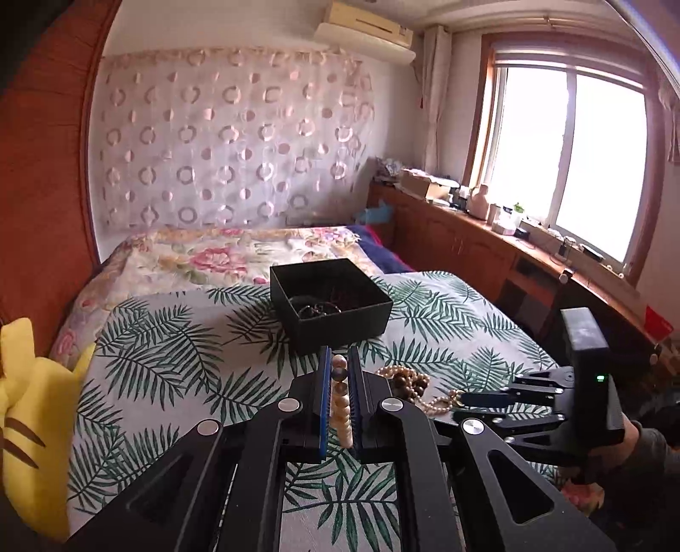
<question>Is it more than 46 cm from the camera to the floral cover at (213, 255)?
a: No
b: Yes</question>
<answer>b</answer>
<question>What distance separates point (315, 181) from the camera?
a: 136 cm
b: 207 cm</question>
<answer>b</answer>
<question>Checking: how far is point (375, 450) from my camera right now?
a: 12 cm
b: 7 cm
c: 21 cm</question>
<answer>b</answer>
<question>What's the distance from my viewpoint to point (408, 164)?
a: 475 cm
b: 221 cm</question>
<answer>b</answer>
